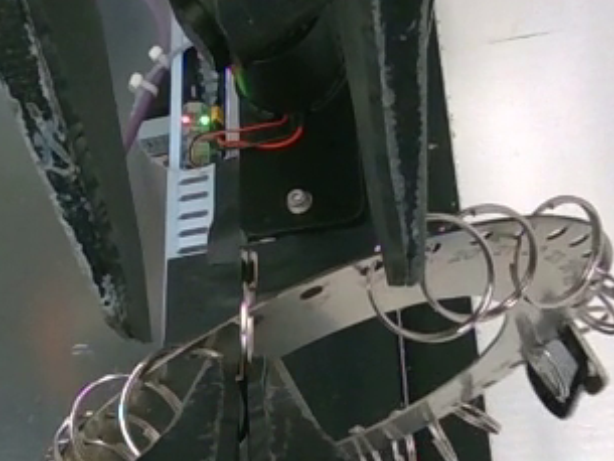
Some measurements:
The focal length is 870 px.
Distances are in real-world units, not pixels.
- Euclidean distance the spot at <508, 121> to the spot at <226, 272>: 0.171m.
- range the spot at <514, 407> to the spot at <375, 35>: 0.315m.
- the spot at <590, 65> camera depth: 0.473m.
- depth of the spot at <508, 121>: 0.472m.
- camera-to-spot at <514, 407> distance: 0.406m.
